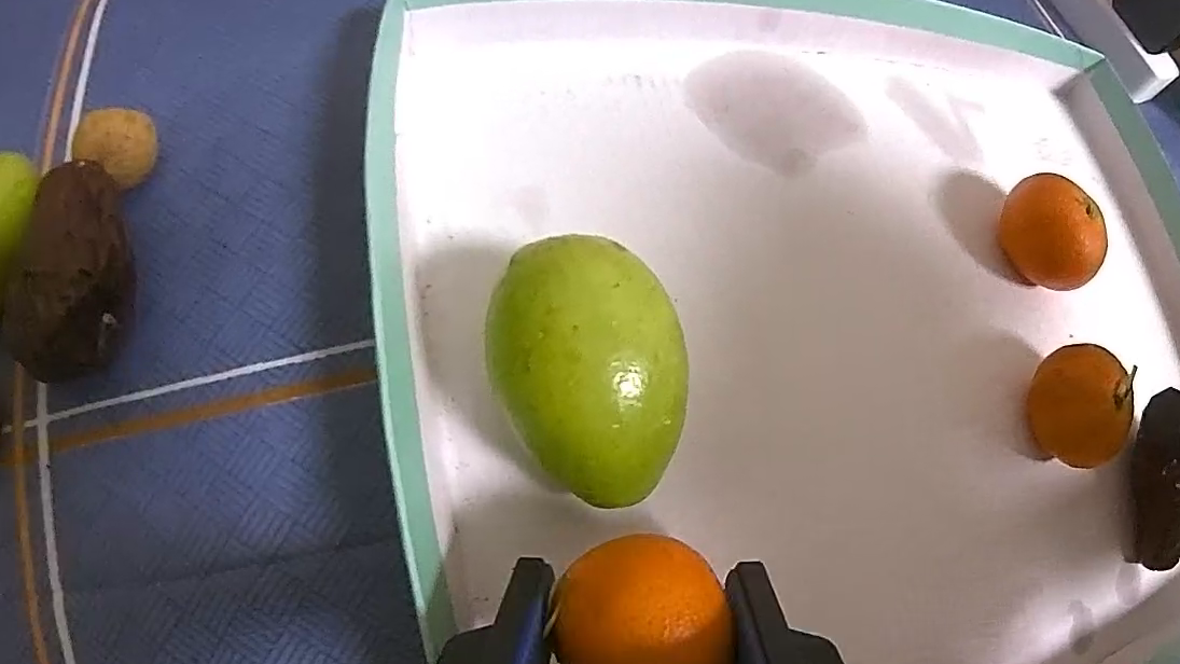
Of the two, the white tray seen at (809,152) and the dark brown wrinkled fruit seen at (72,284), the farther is the white tray.
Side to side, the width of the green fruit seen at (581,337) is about 3.7 cm.
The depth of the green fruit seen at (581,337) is 11.5 cm.
